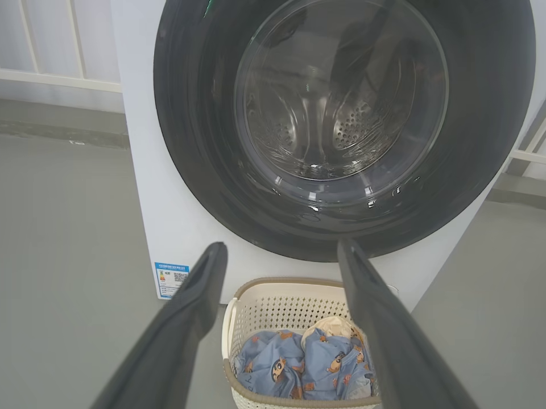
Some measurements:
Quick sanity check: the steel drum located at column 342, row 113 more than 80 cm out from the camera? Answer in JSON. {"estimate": false}
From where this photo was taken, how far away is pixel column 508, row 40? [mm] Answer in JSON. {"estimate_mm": 288}
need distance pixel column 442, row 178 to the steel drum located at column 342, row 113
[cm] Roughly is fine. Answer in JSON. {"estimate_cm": 18}
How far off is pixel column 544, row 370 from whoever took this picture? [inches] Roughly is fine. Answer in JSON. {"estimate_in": 23}
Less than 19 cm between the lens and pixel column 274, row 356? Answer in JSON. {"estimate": false}
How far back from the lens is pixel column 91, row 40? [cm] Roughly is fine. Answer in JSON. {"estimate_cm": 105}
